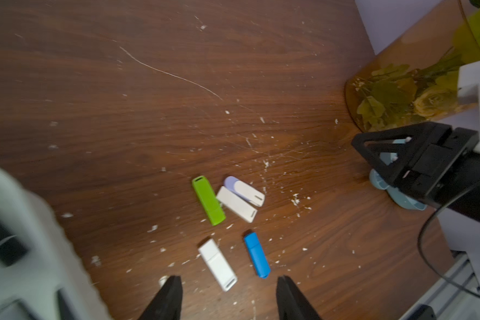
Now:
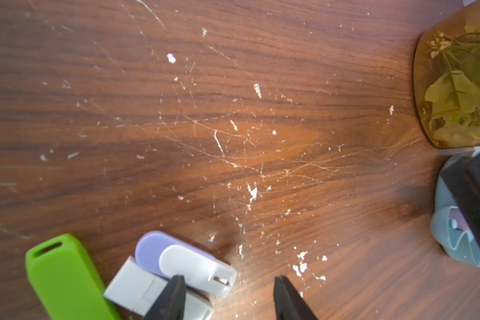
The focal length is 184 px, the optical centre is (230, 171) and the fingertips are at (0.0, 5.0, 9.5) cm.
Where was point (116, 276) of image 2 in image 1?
[219, 191]
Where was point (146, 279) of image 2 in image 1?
[230, 194]
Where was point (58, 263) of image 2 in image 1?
[202, 184]
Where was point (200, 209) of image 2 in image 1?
[245, 170]
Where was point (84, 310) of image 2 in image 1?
[211, 201]
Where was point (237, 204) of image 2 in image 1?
[260, 168]
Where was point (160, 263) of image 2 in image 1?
[234, 188]
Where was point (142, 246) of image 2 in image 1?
[227, 180]
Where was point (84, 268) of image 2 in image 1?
[210, 186]
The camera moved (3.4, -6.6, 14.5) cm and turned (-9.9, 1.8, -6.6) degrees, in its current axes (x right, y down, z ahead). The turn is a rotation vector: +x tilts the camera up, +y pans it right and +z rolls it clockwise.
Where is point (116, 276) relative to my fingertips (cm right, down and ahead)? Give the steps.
Same point in image 1: (219, 191)
Lens distortion: small
With the camera's turn undone = (219, 191) rotated by (9.9, -1.8, 6.6) degrees = (213, 157)
Shift in y = 157 - 276 = -119 px
Pixels from centre = 157 - 171 = -14 px
Depth = (focal length * move down - pixels from centre * move ahead) / shift = (184 * (-6.6) - (-14) * 14.5) / (-119) = (-1214.4 - (-203)) / (-119) = -1011.4 / (-119) = 8.5 cm
Right of the camera: about -5.3 cm
Down from the camera: about 4.5 cm
From the fingertips = (right, down, depth) - fingertips = (-5.3, 4.5, 8.5) - (0.0, 5.0, 9.5) = (-5.3, -0.5, -1.0) cm
Is that point where the fingertips would close? no
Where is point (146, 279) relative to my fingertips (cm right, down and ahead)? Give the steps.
Same point in image 1: (230, 194)
Lens distortion: small
With the camera's turn undone = (230, 194) rotated by (9.9, -1.8, 6.6) degrees = (223, 162)
Shift in y = 162 - 279 = -117 px
Pixels from centre = 162 - 171 = -9 px
Depth = (focal length * move down - pixels from centre * move ahead) / shift = (184 * (-6.6) - (-9) * 14.5) / (-117) = (-1214.4 - (-130.5)) / (-117) = -1083.9 / (-117) = 9.3 cm
Right of the camera: about -4.2 cm
Down from the camera: about 5.1 cm
From the fingertips = (right, down, depth) - fingertips = (-4.2, 5.1, 9.3) - (0.0, 5.0, 9.5) = (-4.2, 0.1, -0.2) cm
Is that point where the fingertips would close? maybe
